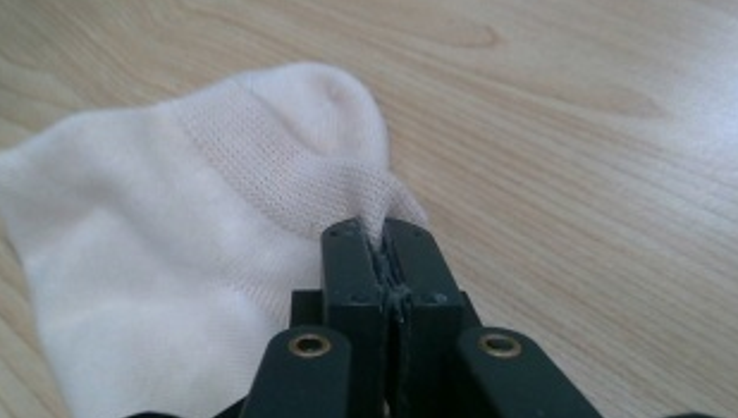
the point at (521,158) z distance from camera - 13.8 cm
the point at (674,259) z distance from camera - 12.3 cm
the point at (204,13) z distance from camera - 17.1 cm
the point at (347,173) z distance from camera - 10.6 cm
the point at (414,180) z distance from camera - 13.5 cm
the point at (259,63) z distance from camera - 15.8 cm
